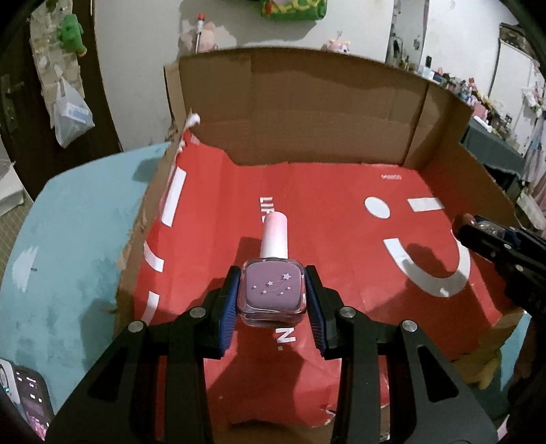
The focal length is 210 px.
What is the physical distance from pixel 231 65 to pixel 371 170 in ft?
0.68

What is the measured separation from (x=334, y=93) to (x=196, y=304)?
0.742 feet

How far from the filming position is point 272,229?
13.5cm

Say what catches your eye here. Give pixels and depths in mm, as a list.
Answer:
- open cardboard box (307, 103): 191 mm
- red paper (341, 212): 200 mm
- square purple nail polish bottle (272, 292): 101 mm

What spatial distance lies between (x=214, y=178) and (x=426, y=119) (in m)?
0.28

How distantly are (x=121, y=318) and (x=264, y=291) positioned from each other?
0.07 meters

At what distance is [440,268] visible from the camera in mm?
160

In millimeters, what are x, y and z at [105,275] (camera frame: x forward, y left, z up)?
(146, 156, -51)

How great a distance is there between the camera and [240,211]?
19.4 centimetres

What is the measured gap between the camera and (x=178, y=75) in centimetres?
14.8

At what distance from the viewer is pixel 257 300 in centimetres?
9.8

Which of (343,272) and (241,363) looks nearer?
(241,363)

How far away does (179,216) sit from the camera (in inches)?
5.97

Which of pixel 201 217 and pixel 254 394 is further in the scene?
pixel 201 217

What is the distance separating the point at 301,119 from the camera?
205mm

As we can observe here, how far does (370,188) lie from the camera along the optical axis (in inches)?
8.97

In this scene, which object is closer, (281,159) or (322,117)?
(322,117)

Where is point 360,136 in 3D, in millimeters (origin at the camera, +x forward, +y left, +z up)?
(225, -107, 103)
